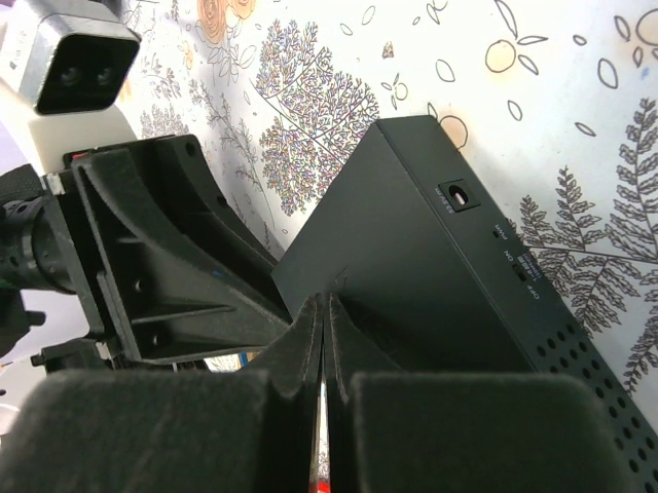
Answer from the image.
Pixel [580, 279] or pixel [79, 138]: which one is nearer the camera? Pixel [580, 279].
Pixel [73, 127] or pixel [467, 83]: which one is nearer the camera? Pixel [467, 83].
Pixel [362, 233] or pixel [446, 303]: which one is nearer the camera? Pixel [446, 303].
Guess how far pixel [555, 202] is from the lens. Around 0.103m.
